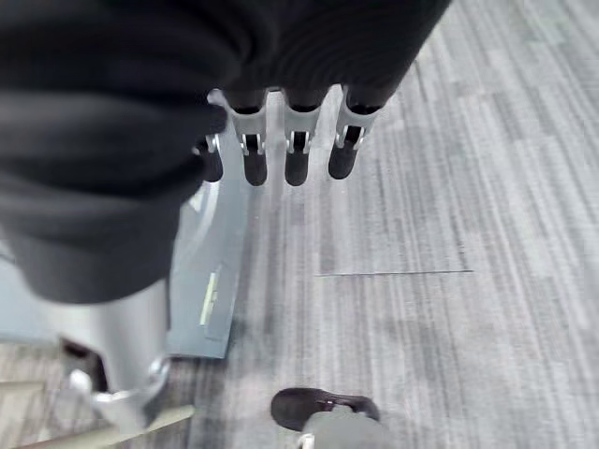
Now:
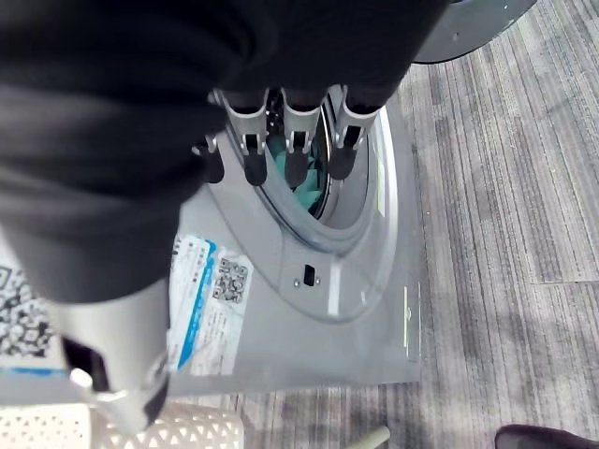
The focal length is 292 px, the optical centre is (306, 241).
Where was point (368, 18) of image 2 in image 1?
on the gripper
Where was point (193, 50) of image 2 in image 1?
on the gripper
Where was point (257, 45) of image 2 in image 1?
on the gripper
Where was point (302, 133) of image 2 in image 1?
on the gripper
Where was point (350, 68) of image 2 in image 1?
on the gripper
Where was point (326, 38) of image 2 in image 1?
on the gripper
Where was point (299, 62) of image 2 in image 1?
on the gripper
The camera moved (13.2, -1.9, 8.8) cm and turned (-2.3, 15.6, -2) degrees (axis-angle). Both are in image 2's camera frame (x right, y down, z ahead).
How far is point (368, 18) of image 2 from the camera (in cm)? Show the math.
Match in image 1: it moves with the camera, so can't triangulate
Depth by eye ≈ 5.1 cm
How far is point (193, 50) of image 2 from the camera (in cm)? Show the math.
Match in image 1: it moves with the camera, so can't triangulate
Depth by eye ≈ 7.3 cm
